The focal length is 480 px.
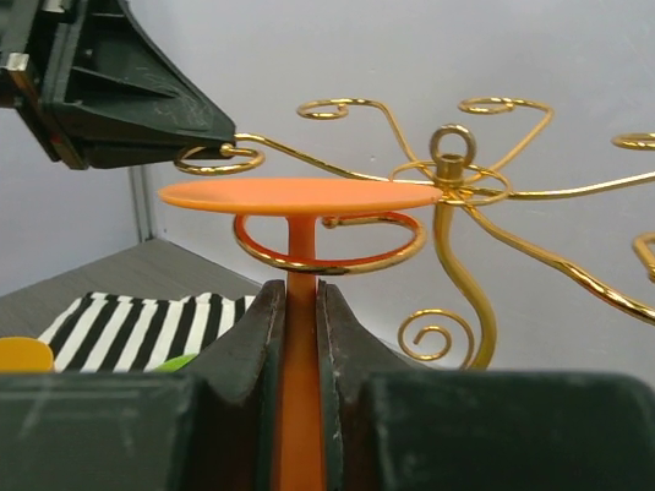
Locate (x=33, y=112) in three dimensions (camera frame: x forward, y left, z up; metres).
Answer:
(0.211, 0.134, 0.061)

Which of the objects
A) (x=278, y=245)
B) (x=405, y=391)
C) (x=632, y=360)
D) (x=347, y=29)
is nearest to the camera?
(x=405, y=391)

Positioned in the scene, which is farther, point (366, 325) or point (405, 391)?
point (366, 325)

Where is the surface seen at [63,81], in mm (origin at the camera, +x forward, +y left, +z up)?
(208, 119, 74)

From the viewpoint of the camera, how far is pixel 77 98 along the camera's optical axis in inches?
8.52

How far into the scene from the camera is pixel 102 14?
0.23 metres

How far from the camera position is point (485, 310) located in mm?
258

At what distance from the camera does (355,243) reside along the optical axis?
2.099ft

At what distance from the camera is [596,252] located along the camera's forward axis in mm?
467

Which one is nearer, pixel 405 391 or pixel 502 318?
pixel 405 391

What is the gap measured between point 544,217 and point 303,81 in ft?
1.08

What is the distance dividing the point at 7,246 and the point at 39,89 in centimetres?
65.4

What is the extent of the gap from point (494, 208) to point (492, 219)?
0.01 meters

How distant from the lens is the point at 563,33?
42.3 cm

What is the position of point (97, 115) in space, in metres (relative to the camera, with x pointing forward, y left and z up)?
(0.213, 0.105, 0.059)

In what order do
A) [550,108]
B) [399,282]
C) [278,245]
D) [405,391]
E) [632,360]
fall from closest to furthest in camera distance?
1. [405,391]
2. [550,108]
3. [632,360]
4. [399,282]
5. [278,245]

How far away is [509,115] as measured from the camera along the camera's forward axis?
47.2 centimetres

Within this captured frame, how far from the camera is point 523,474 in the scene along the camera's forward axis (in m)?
0.03

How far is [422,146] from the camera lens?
538mm

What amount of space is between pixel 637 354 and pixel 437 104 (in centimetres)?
31.6

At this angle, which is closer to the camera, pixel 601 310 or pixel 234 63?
pixel 601 310

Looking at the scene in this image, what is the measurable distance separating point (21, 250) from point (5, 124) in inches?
7.91

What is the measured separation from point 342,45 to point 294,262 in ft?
1.62
